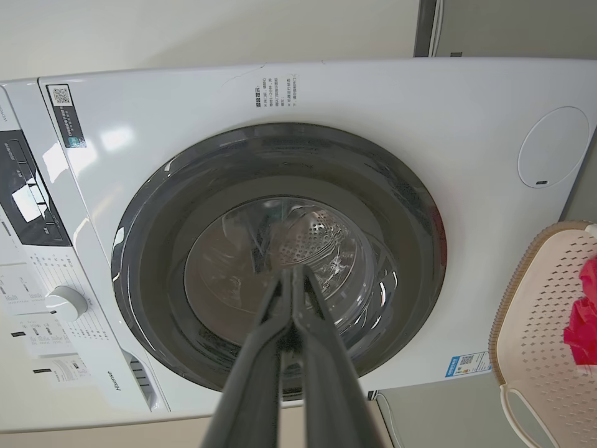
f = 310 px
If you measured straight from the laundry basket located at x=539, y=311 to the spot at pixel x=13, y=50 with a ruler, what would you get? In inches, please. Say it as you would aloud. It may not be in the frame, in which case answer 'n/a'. Forty-eight inches
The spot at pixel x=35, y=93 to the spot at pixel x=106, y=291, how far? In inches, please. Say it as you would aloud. Eleven inches
